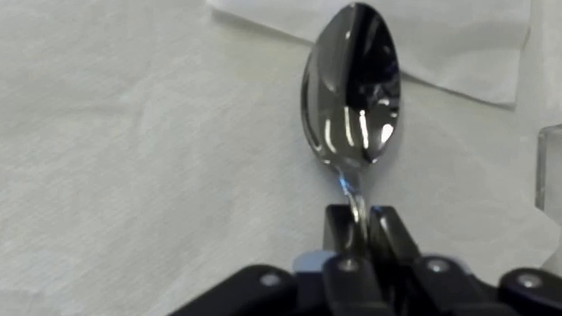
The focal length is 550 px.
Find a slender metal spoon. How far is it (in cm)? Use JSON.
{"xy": [351, 88], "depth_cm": 18.0}
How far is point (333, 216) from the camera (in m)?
0.158
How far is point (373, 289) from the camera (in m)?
0.118
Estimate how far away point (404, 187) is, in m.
0.200
